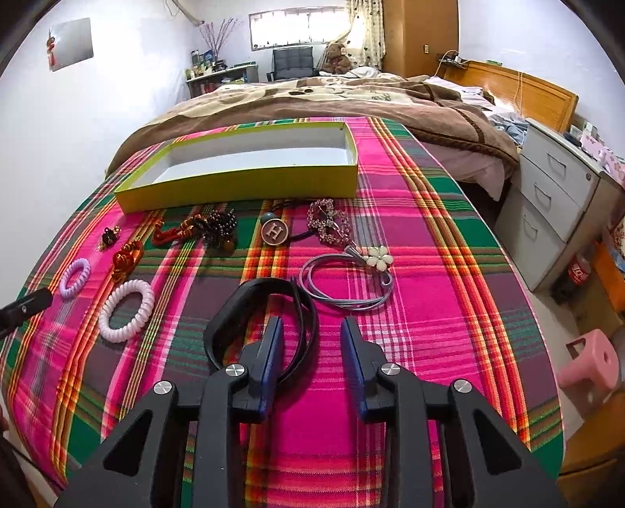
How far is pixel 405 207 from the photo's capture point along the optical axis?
0.204 metres

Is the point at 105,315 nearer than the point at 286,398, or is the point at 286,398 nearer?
the point at 286,398

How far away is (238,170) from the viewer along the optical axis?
0.644 feet

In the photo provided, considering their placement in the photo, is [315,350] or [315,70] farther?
[315,70]

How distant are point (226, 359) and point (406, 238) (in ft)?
0.492

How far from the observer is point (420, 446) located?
4.2cm

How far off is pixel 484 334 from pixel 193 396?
154 millimetres

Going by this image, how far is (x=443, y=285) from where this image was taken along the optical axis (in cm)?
14.3

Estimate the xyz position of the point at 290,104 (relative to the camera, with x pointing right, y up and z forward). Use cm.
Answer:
(-8.0, 55.8, 78.0)

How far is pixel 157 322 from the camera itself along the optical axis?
0.435ft

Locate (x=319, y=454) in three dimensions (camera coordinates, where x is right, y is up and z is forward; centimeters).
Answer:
(0.3, -8.9, 8.0)

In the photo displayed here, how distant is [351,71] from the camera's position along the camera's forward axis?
2060 millimetres

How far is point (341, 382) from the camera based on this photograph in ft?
0.350

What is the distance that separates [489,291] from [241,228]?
0.198 meters

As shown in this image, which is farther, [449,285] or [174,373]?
[449,285]

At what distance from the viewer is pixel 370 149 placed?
0.303 metres

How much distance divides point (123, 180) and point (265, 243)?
14.29 inches

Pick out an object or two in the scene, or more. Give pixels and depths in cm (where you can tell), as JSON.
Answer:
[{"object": "white flower", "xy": [352, 282], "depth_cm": 15.1}, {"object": "pale pink spiral hair ring", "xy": [126, 310]}, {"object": "black plastic band", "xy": [254, 302]}]
